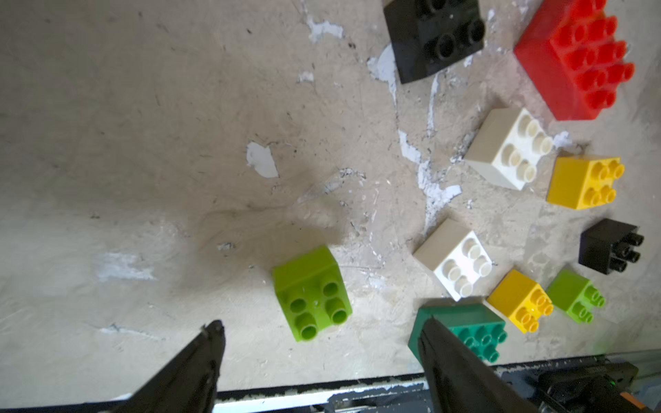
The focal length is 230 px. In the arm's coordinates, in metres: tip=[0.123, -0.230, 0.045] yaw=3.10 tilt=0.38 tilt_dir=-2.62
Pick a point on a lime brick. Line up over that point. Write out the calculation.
Lime brick: at (310, 291)
Where the gripper would land: (317, 307)
Offset right in the image ≈ -0.003 m
Offset up in the image ≈ 0.007 m
Image right, in the arm's axes = (cos(yaw), sin(yaw)) = (cos(3.10), sin(3.10)) = (-0.999, 0.042)
Image up, in the arm's axes = (-sin(yaw), cos(yaw)) = (-0.042, -0.999)
Move = offset right * image right + offset up * image up = -0.003 * (-0.999, 0.042) + 0.007 * (-0.042, -0.999) = (0.003, -0.007) m
Target = tip + move = (0.123, -0.230) + (0.003, -0.007) = (0.126, -0.237) m
Length of the move = sqrt(0.003^2 + (-0.007)^2) = 0.008 m
Lined up before moving (within 0.02 m)? 0.008 < 0.02, so yes
